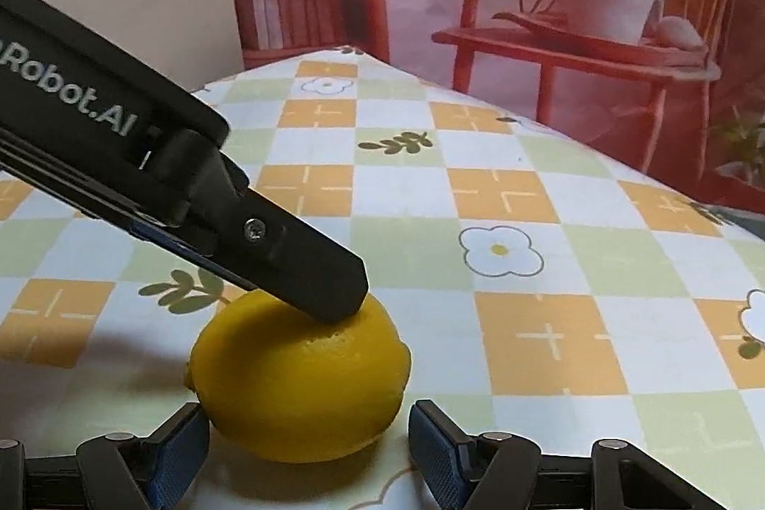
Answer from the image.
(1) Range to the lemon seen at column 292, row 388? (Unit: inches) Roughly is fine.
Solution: 5in
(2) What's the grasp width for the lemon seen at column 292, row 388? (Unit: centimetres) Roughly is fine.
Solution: 4cm
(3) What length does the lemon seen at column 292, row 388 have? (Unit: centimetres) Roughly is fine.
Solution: 6cm
